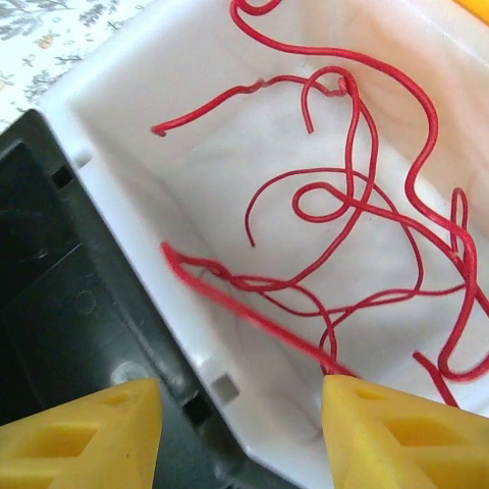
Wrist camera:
Measured from the fingertips in the gripper frame, the white bin seen at (126, 122) lies 1.8 in left, 1.9 in up and 4.0 in forward.
I need to move sideways to line up with the black box seen at (0, 265), and the move is 4.6 in left.
